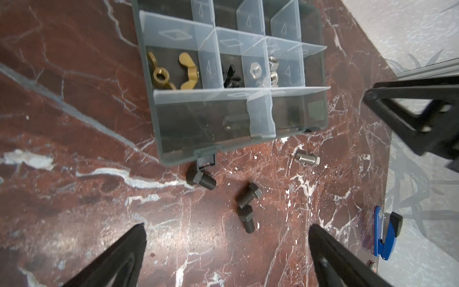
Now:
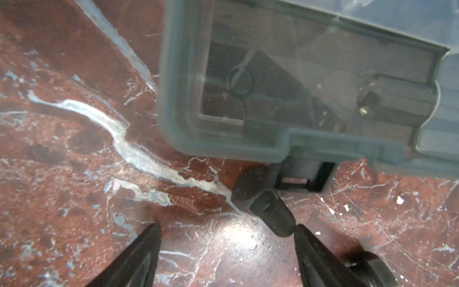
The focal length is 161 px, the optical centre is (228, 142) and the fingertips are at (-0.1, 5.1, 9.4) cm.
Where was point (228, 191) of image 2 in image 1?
[184, 181]
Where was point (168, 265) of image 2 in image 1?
[167, 228]
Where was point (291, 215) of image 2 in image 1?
[215, 180]
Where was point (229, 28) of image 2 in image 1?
[164, 116]
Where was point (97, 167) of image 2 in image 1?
[119, 195]
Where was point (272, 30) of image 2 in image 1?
[181, 111]
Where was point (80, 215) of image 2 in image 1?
[115, 222]
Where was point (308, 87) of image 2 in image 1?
[202, 127]
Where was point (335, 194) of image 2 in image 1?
[229, 164]
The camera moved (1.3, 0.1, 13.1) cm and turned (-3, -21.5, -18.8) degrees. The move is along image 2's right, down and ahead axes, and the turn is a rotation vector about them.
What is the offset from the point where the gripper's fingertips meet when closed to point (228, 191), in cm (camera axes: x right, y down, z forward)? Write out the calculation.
In image 1: (184, 181)
Lens distortion: small, but non-square pixels can throw off triangulation
Depth by eye: about 10.0 cm
Right of the camera: about 0.0 cm
Down from the camera: about 2.8 cm
From the fingertips = (right, down, depth) - fingertips = (0.0, 2.8, 10.0) - (-0.1, 5.1, 9.4) = (0.1, -2.3, 0.6) cm
Is that point where the fingertips would close? no
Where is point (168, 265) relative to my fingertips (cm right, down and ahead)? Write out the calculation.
In image 1: (167, 228)
Lens distortion: small
Without the rotation = (167, 228) rotated by (3, 21.5, 18.8) degrees = (210, 198)
Shift in y = 198 - 265 = -67 px
Pixels from centre = 198 - 142 = 56 px
Depth = (focal length * move down - pixels from centre * move ahead) / shift = (161 * 0.1 - 56 * 13.1) / (-67) = (16.1 - 733.6) / (-67) = -717.5 / (-67) = 10.7 cm
Right of the camera: about -4.0 cm
Down from the camera: about 7.6 cm
From the fingertips = (right, down, depth) - fingertips = (-4.0, 7.6, 10.7) - (-0.1, 5.1, 9.4) = (-3.9, 2.5, 1.3) cm
Is that point where the fingertips would close? no
